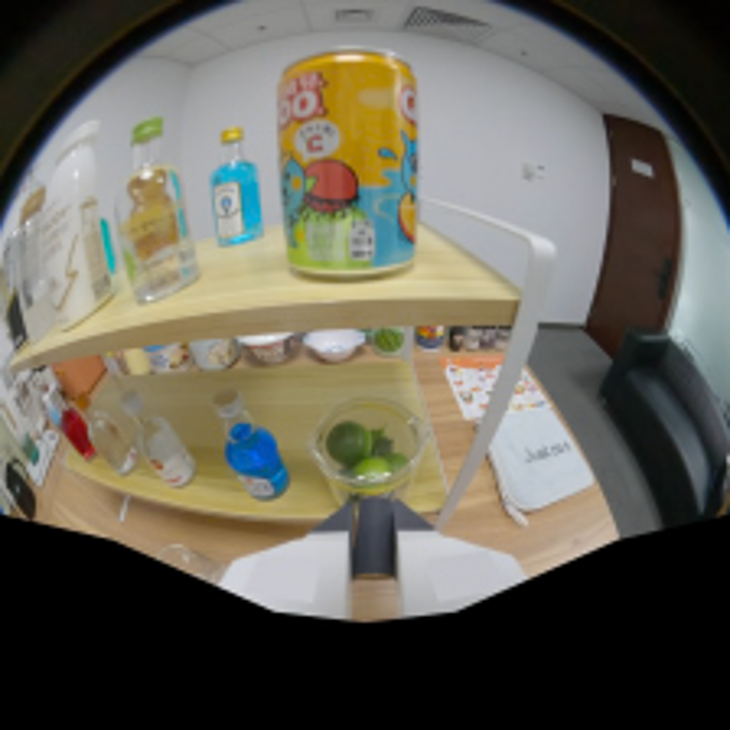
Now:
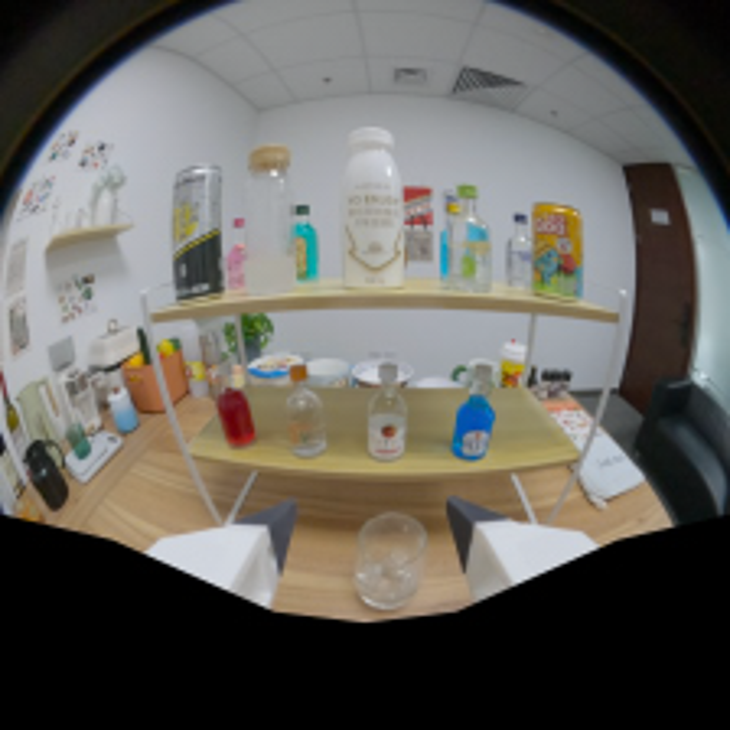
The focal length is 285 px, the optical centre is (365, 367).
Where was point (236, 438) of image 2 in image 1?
[81, 453]
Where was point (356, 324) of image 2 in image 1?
hidden
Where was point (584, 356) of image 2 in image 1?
[546, 288]
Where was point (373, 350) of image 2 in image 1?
hidden
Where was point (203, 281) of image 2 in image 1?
[18, 333]
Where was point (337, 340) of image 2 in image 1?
hidden
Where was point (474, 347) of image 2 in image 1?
hidden
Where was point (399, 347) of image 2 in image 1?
hidden
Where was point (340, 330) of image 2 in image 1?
hidden
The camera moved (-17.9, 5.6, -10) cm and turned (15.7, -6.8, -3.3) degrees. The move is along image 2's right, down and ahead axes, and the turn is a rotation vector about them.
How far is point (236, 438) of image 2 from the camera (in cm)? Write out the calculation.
In image 1: (81, 453)
Lens distortion: too large to triangulate
Depth by eye: about 29.4 cm
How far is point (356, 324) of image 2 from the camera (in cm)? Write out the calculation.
In image 1: hidden, so can't triangulate
Depth by eye: about 210.0 cm
